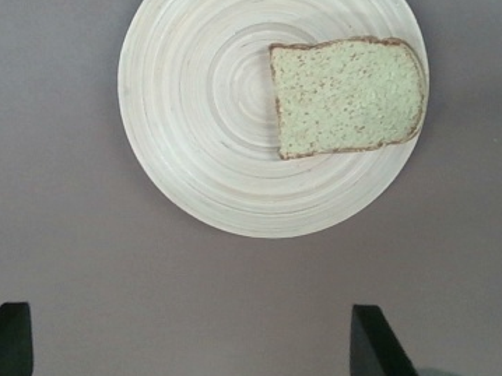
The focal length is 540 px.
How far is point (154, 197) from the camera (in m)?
0.606
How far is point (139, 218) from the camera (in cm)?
61.0
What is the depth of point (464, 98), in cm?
56.4
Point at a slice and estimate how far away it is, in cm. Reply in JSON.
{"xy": [350, 94], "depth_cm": 52.5}
